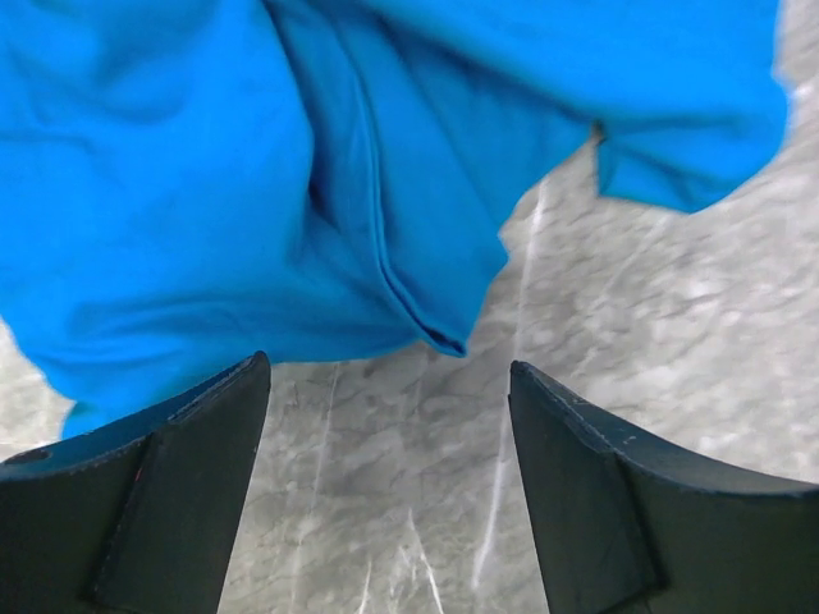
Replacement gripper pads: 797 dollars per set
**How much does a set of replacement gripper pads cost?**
A set of replacement gripper pads costs 797 dollars.

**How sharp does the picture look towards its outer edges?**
Rather blurry and soft

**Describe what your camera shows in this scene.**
A crumpled blue cloth lies in folds across a grey, mottled surface. Two dark gripper fingers reach in from the lower left and lower right corners, with nothing held between them.

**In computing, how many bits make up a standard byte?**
Eight bits

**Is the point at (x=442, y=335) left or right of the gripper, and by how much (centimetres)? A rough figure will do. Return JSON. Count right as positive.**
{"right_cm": 2}

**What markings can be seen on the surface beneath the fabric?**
Mottled grey with pale streaks

